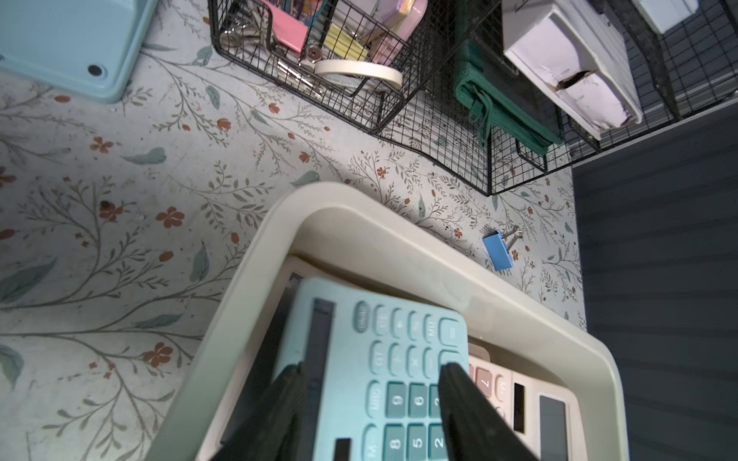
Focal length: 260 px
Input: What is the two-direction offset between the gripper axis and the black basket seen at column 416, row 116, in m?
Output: Right by 0.069 m, up by 0.057 m.
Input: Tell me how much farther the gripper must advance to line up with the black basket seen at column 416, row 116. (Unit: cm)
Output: 33.7 cm.
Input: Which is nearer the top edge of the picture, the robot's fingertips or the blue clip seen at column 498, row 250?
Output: The blue clip seen at column 498, row 250.
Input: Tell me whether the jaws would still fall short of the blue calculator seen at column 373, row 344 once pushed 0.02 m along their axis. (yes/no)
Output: Yes.
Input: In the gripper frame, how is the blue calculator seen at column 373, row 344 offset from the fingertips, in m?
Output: Right by 0.002 m, down by 0.029 m, forward by 0.038 m.
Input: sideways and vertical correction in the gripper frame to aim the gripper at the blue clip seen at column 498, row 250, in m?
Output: Right by 0.189 m, down by 0.107 m.
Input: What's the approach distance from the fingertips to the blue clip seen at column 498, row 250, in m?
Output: 0.261 m.
